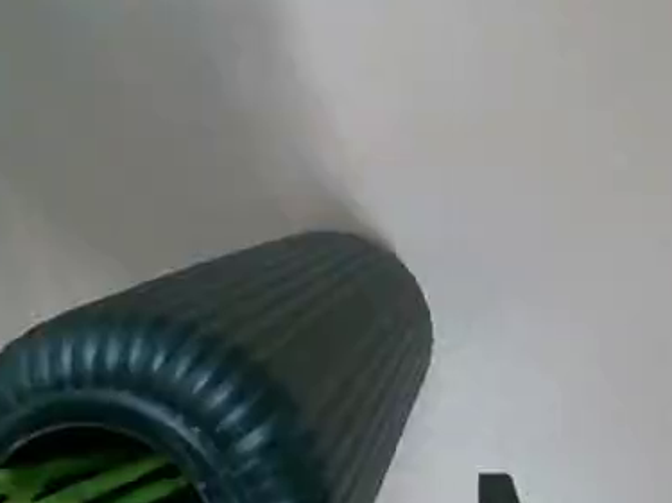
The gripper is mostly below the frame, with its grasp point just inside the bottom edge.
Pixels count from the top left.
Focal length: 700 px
The side-to-side move that centers the gripper on the ribbed black vase at pixel (206, 412) is 27 mm to the left.
The camera is separated from the ribbed black vase at pixel (206, 412) by 130 mm.
Judging by the wrist camera, the tool tip reaches alignment with the ribbed black vase at pixel (206, 412) by moving up.
